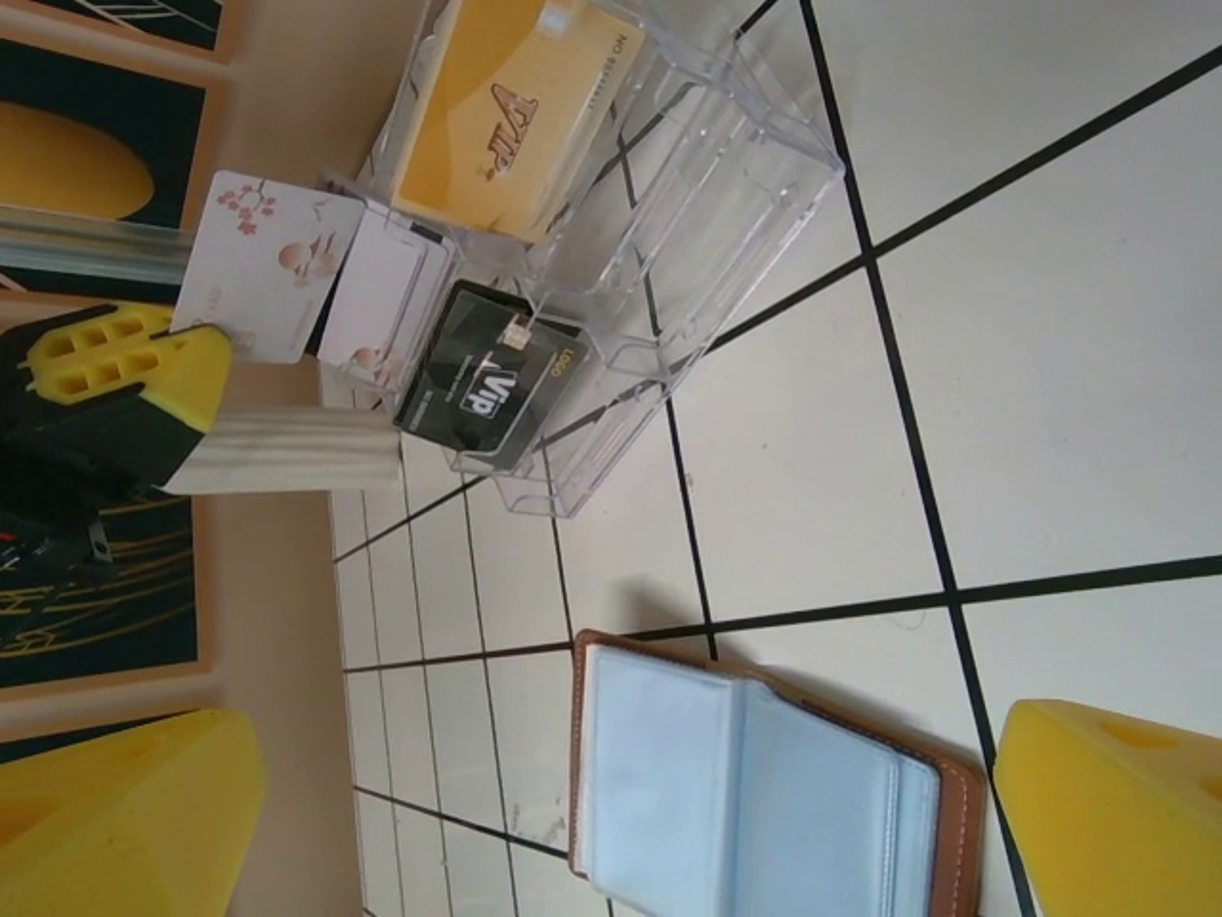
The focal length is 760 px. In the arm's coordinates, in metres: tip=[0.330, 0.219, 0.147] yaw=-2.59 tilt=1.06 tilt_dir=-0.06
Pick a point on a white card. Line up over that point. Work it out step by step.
White card: at (273, 239)
Spot straight below the gripper: (1123, 631)
Error right in the image ≈ -0.215 m
Error up in the image ≈ 0.131 m
Image right, in the arm's axes = (cos(yaw), sin(yaw)) = (cos(-2.59), sin(-2.59)) = (-0.852, -0.524)
Image up, in the arm's axes = (-sin(yaw), cos(yaw)) = (0.524, -0.852)
Move = error right × image right + error up × image up = -0.215 × (-0.852, -0.524) + 0.131 × (0.524, -0.852) = (0.252, 0.001) m
New position = tip + move = (0.330, 0.219) + (0.252, 0.001) = (0.582, 0.220) m
Distance to move = √(0.252² + 0.001²) = 0.252 m
Lined up to begin with (within 0.02 m)? 0.252 ≥ 0.02, so no
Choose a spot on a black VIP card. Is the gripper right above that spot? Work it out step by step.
Black VIP card: at (493, 373)
Spot straight below the gripper: (1123, 631)
Error right in the image ≈ -0.203 m
Error up in the image ≈ 0.086 m
Image right, in the arm's axes = (cos(yaw), sin(yaw)) = (cos(-2.59), sin(-2.59)) = (-0.852, -0.524)
Image up, in the arm's axes = (-sin(yaw), cos(yaw)) = (0.524, -0.852)
Move = error right × image right + error up × image up = -0.203 × (-0.852, -0.524) + 0.086 × (0.524, -0.852) = (0.218, 0.033) m
New position = tip + move = (0.330, 0.219) + (0.218, 0.033) = (0.548, 0.252) m
Distance to move = √(0.218² + 0.033²) = 0.220 m
Lined up (within 0.02 m)? 0.220 ≥ 0.02, so no
